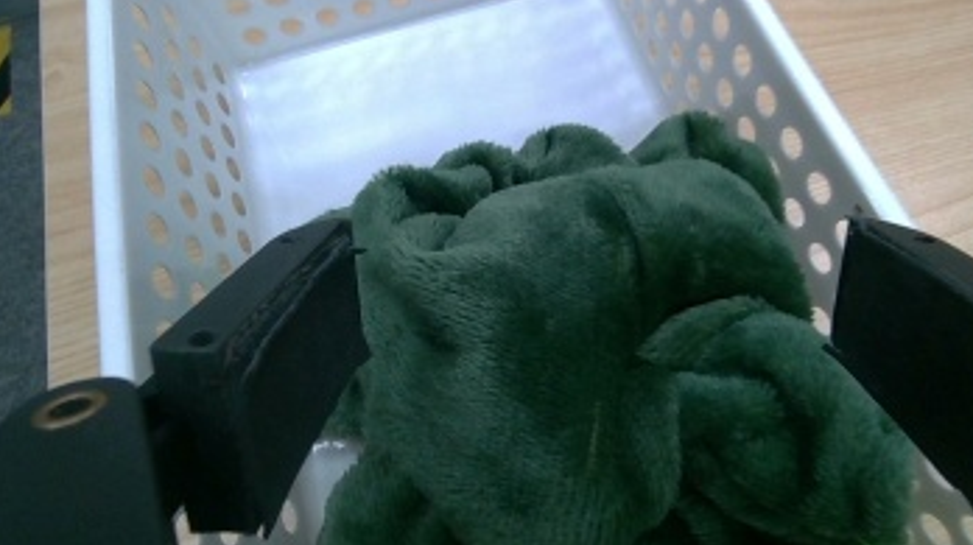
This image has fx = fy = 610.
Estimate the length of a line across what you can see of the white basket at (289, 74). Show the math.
Actual size ≈ 17.6 cm
Edge pixels: (93, 132), (825, 97)
Size in the image = √((825 - 93)² + (132 - 97)²) = 733 px
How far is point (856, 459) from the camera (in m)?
0.12
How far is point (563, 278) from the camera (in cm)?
11.7
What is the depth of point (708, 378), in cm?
13.2
